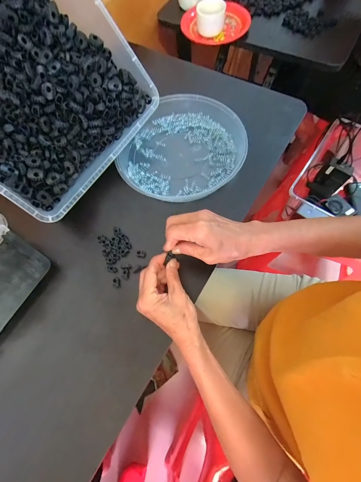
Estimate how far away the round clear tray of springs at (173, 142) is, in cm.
42.5
